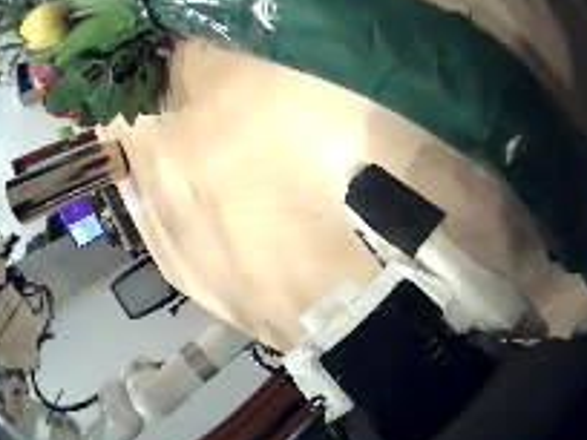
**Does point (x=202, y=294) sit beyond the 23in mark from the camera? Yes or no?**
no

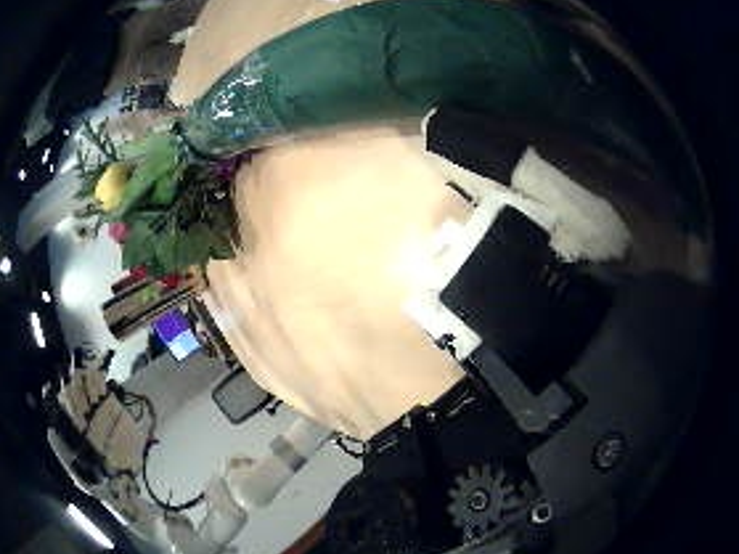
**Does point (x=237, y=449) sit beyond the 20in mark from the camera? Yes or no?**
yes

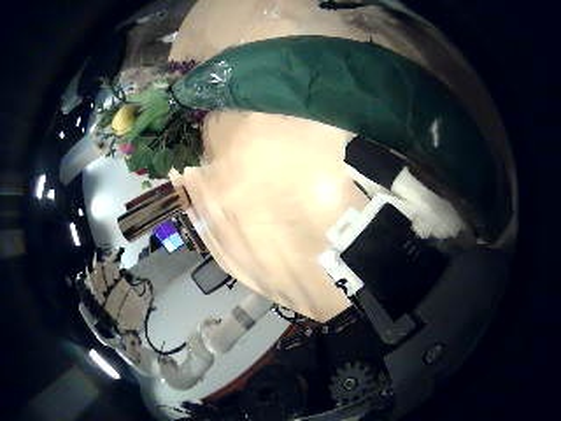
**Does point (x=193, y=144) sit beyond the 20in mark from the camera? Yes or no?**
no

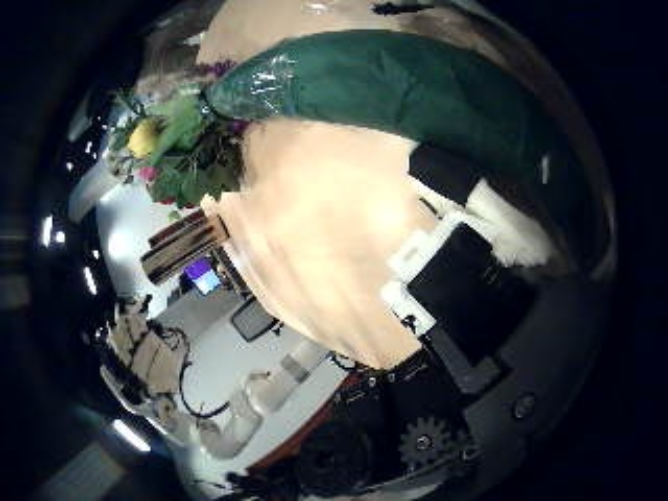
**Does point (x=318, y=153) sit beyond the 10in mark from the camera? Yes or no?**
no

